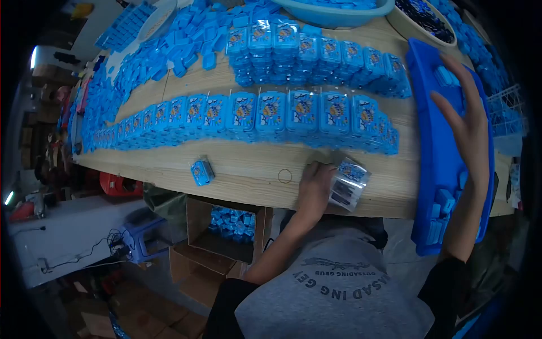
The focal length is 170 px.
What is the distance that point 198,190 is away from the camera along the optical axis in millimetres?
471

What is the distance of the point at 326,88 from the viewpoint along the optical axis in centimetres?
36.1

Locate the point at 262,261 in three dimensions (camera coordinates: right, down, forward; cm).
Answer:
(-1.6, 16.9, 31.2)

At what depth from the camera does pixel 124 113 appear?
0.57 m

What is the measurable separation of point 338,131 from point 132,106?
824 mm

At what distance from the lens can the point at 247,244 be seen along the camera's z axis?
1079 millimetres

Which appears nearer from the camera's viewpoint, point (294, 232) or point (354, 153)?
point (294, 232)

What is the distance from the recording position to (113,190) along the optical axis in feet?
3.53

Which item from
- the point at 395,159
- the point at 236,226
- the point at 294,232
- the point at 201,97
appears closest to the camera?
the point at 201,97

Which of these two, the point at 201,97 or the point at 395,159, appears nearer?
the point at 201,97

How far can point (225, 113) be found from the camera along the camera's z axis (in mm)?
236

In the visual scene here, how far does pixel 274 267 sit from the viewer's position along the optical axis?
30.6 centimetres

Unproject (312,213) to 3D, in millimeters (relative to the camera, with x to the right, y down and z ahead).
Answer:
(74, 66, 297)

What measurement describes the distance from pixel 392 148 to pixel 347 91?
0.572ft

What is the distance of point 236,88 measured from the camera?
42.5 centimetres

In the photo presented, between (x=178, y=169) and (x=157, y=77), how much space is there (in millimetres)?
402

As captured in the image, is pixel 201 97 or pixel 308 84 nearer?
pixel 201 97

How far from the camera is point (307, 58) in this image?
0.825ft

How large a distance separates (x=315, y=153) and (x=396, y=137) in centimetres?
19.5

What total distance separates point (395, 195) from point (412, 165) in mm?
92

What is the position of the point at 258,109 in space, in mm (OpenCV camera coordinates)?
(-16, -90, 223)

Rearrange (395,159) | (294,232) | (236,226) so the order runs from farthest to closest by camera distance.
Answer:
(236,226)
(395,159)
(294,232)

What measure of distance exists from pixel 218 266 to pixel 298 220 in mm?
818
